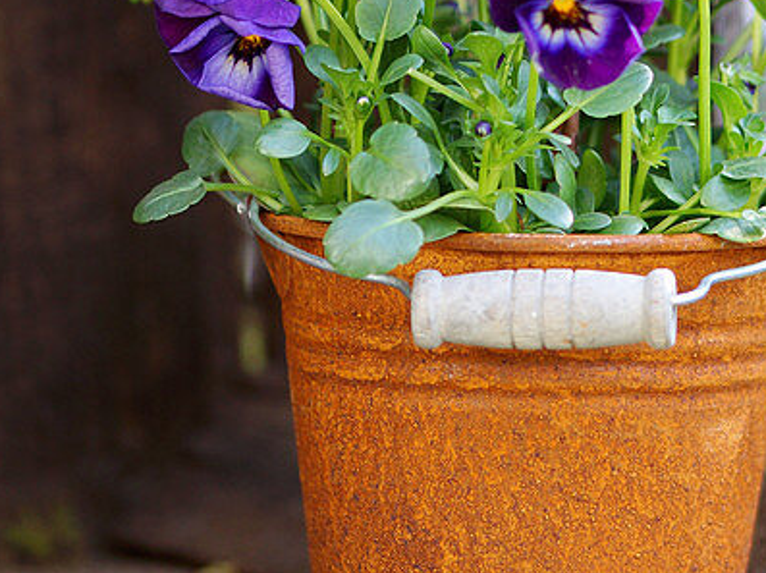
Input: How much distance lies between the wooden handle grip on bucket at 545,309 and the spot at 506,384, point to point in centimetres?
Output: 3.6
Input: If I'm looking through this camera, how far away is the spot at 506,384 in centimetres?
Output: 54.4
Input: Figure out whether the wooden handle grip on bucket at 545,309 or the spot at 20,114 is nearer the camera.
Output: wooden handle grip on bucket at 545,309
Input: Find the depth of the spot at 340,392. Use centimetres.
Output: 56.2
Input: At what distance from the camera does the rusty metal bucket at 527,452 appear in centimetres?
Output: 54.7
